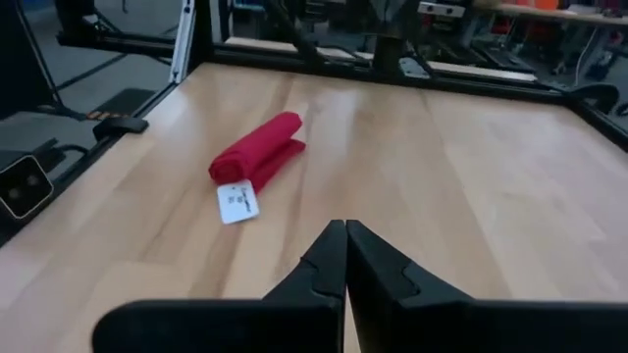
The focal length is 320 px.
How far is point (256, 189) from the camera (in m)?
0.32
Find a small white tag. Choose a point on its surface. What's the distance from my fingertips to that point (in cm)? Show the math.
Where the fingertips would meet: at (346, 231), depth ≈ 10.9 cm
Small white tag: at (238, 207), depth ≈ 30.1 cm
Forward = object depth - fingertip depth = 30.1 - 10.9 = 19.2 cm
Right of the fingertips ≈ -8.3 cm
Down from the fingertips ≈ 1.0 cm
Distance = sqrt(forward^2 + right^2 + down^2) = sqrt(19.2^2 + (-8.3)^2 + 1.0^2) = 20.9 cm
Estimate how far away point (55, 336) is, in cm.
19.9
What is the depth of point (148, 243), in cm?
26.1
